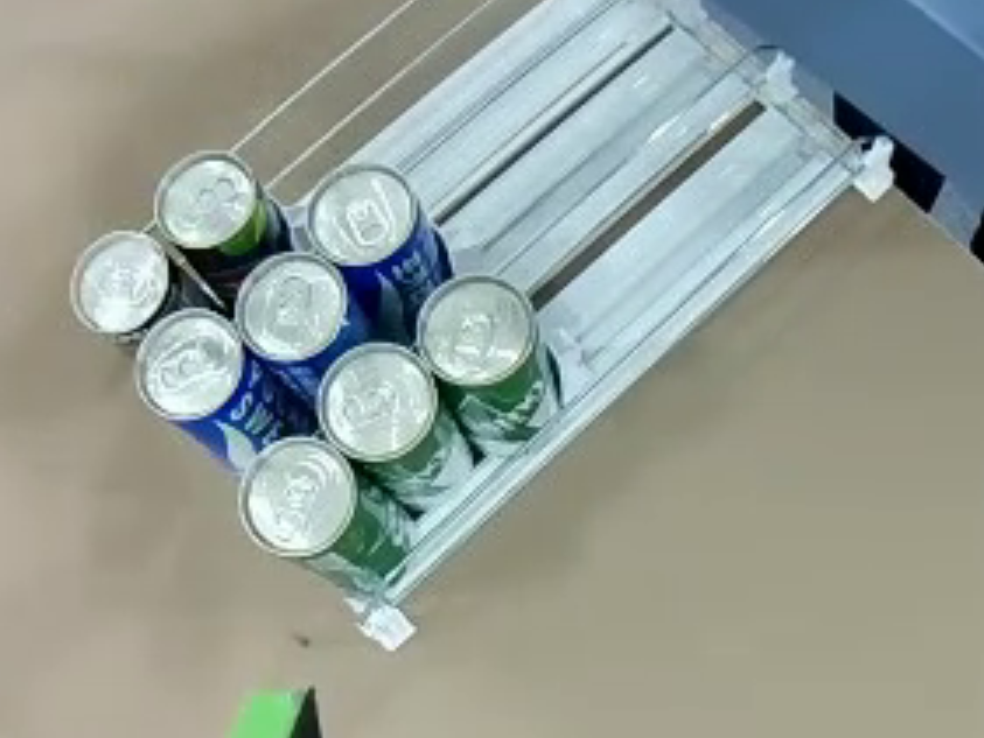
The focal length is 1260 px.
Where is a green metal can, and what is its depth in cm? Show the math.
Location: (383, 414)
Edge pixels: (361, 468), (432, 386)
Apparent size = √((432 − 361)² + (468 − 386)²) = 108 px
True size ≈ 4.6 cm
Depth = focal length × true size ÷ apparent size = 1260 × 4.6 ÷ 108 = 53.7 cm
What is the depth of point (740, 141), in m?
0.706
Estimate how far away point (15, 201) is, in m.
0.719
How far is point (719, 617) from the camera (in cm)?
63.6
